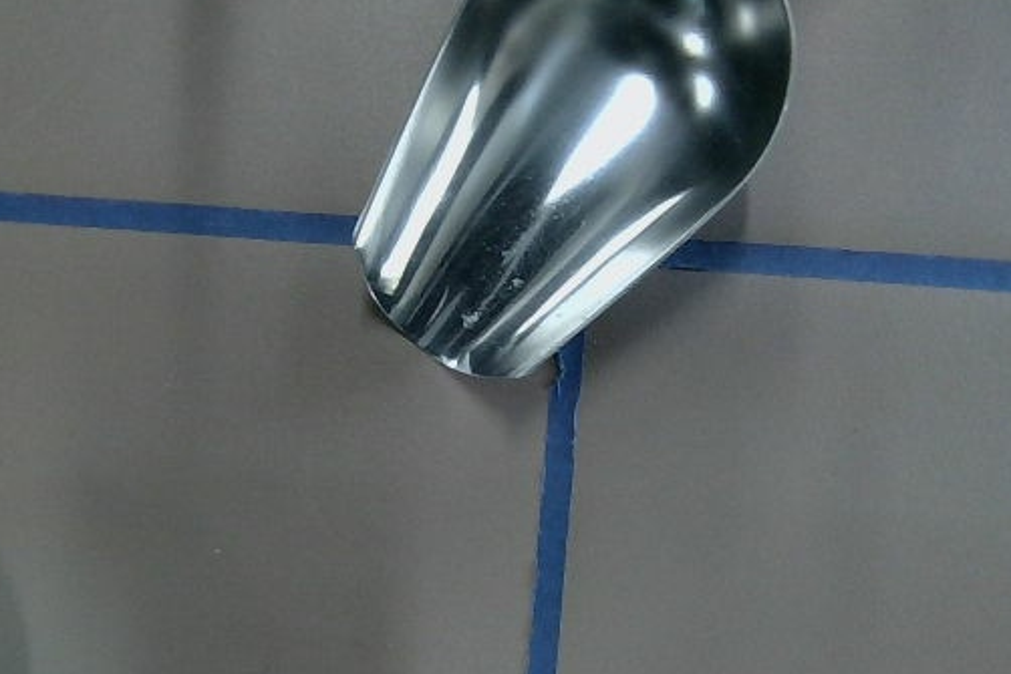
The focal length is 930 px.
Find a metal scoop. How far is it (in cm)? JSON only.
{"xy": [601, 101], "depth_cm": 28.1}
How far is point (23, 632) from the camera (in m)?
0.321
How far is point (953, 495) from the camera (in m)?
0.305
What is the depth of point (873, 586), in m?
0.307
